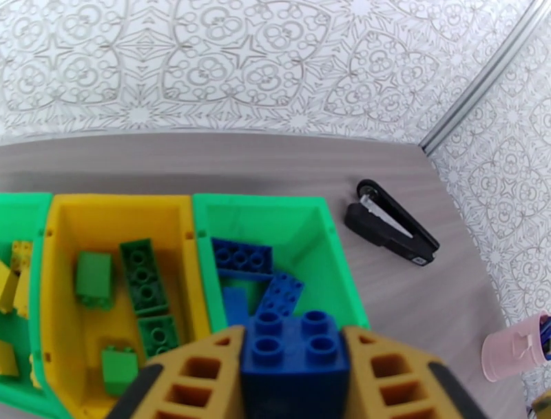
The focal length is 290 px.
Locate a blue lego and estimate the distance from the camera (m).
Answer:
(297, 362), 0.065 m

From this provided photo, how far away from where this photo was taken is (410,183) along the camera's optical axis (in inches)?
19.15

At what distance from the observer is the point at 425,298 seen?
34.9 cm

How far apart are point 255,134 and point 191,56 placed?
147 millimetres

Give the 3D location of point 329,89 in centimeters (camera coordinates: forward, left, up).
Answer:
(41.1, -6.1, 16.5)

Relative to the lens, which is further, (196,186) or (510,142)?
(510,142)

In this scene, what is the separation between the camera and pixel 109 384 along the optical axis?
151 millimetres

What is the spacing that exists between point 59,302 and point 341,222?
1.070ft

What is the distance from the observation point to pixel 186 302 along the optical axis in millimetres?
192

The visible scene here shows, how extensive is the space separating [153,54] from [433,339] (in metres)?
0.498

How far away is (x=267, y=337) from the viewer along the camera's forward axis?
0.072 m

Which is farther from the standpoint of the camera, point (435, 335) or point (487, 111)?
point (487, 111)

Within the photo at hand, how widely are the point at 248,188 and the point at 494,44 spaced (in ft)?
1.829

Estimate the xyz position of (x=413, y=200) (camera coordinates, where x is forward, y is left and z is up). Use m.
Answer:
(0.461, -0.213, -0.002)

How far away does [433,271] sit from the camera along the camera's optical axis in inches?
15.09

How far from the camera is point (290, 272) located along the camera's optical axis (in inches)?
11.62

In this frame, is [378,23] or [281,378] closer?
[281,378]

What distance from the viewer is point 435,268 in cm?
38.9
